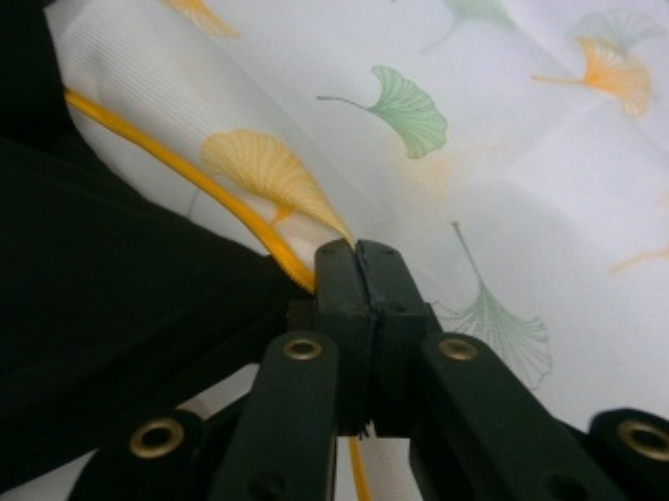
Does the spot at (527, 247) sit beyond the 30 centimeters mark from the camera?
No
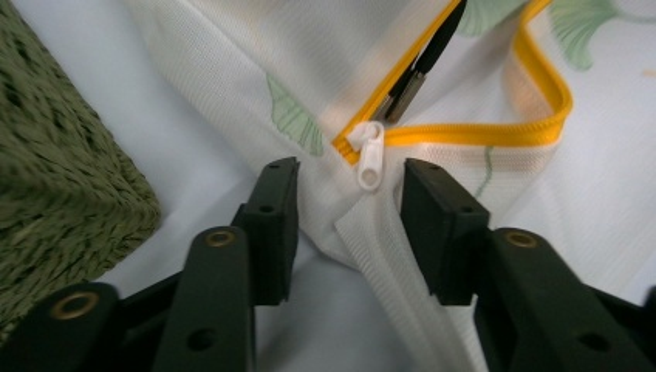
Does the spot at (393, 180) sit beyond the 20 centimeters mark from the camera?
No
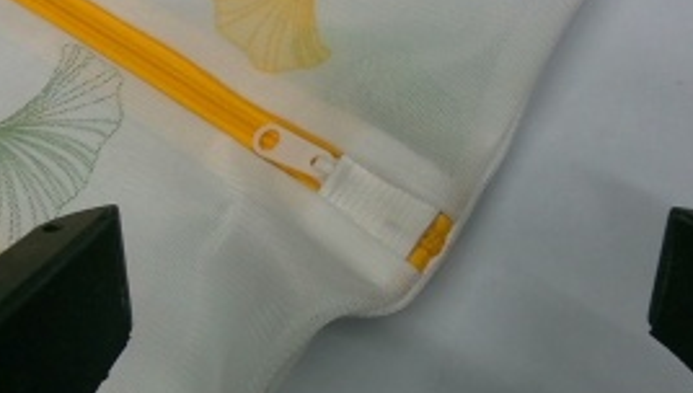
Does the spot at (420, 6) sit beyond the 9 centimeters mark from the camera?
Yes
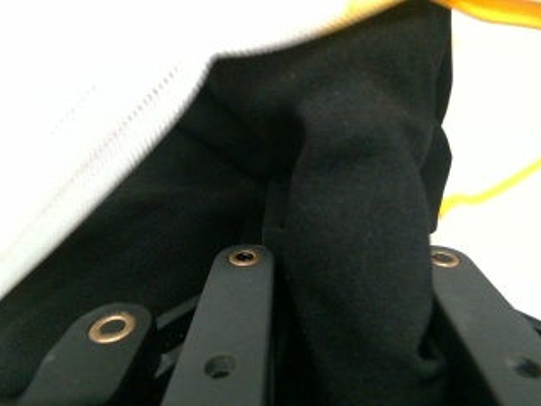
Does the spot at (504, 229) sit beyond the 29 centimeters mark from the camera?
No
